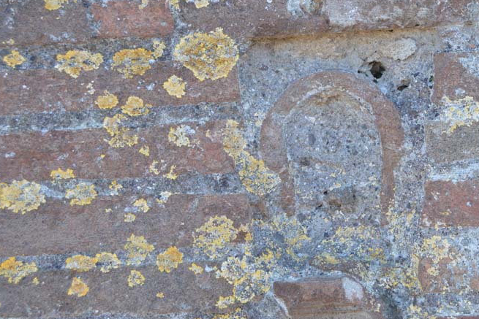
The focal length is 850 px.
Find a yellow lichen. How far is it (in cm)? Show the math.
Pixel: (248, 163)
Edge pixels: (225, 125), (268, 193)
Size in pixels = √((268 - 225)² + (193 - 125)²) = 80 px
Physical size ≈ 7.3 cm
Distance from the camera = focal length · physical size / size in pixels = 850 · 7.3 / 80 = 77.6 cm
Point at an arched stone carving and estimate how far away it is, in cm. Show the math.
Pixel: (320, 89)
Edge pixels: (262, 128), (402, 131)
Size in pixels = √((402 - 262)² + (131 - 128)²) = 140 px
Physical size ≈ 12.8 cm
Distance from the camera = focal length · physical size / size in pixels = 850 · 12.8 / 140 = 77.7 cm
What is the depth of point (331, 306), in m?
0.76
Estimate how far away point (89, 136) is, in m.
0.76
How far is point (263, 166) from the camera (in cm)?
76.9
